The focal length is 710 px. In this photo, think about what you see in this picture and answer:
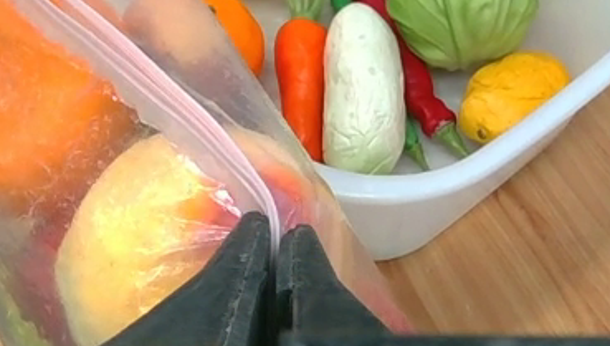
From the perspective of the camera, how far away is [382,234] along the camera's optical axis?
1.247ft

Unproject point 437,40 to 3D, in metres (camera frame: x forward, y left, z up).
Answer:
(0.469, -0.088, 0.088)

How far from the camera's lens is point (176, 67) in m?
0.191

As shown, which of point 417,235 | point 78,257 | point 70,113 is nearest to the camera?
point 78,257

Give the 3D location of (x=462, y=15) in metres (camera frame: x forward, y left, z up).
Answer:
(0.451, -0.101, 0.101)

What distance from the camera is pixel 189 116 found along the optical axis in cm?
17.0

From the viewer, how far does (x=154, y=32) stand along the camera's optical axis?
0.663 ft

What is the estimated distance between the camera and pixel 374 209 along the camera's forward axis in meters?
0.333

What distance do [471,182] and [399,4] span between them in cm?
19.7

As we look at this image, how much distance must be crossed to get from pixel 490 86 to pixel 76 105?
313 millimetres

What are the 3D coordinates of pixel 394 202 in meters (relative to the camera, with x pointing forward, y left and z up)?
(0.314, -0.040, -0.013)

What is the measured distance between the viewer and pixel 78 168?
19.8 centimetres

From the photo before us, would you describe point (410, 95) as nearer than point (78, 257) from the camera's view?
No

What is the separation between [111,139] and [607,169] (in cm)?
38.9

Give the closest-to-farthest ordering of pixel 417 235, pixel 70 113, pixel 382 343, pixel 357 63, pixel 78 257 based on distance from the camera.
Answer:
pixel 382 343 → pixel 78 257 → pixel 70 113 → pixel 417 235 → pixel 357 63

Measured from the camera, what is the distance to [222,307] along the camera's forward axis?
0.096 meters

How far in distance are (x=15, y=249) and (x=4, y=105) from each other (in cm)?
4.3

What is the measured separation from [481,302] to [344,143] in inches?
5.10

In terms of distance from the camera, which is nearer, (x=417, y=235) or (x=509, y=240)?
(x=417, y=235)

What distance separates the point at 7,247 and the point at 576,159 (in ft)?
1.281

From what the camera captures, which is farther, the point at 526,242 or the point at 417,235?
the point at 526,242

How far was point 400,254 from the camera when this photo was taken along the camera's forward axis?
43.6cm

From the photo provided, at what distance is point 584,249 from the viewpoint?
456 mm
